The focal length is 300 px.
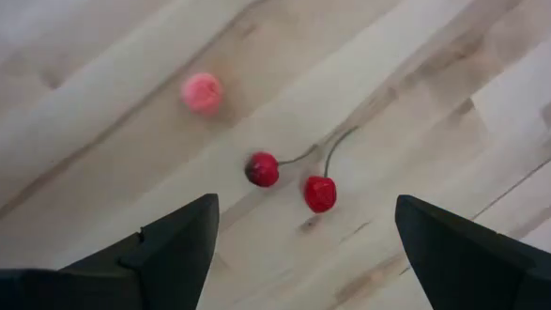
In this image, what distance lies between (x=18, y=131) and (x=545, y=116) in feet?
1.339

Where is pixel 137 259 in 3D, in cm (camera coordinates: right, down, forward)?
(-2.8, 2.1, 6.2)

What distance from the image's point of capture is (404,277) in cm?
25.3

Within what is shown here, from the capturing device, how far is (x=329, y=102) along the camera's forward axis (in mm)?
245

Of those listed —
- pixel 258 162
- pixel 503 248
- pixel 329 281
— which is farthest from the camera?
pixel 329 281

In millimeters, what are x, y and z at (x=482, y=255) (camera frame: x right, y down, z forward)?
(46, 22, 67)

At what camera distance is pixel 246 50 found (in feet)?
0.759

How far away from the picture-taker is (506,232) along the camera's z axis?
0.255 meters

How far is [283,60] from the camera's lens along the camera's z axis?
0.236 metres

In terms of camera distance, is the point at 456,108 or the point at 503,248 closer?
the point at 503,248

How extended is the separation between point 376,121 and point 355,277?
129 mm

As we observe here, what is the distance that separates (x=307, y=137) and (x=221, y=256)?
0.385ft

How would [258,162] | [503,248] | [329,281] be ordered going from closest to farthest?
[503,248]
[258,162]
[329,281]

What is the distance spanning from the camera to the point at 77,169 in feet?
0.733

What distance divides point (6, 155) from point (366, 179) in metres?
0.263

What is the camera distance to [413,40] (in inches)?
9.57

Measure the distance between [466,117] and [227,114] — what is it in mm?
192

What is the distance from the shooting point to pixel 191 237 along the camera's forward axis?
0.081m

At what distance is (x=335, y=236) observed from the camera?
0.242m

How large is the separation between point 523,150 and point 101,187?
33.9cm

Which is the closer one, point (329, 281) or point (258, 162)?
point (258, 162)

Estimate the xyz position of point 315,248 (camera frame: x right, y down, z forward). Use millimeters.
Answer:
(32, 75, 242)

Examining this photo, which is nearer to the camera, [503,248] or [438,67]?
[503,248]
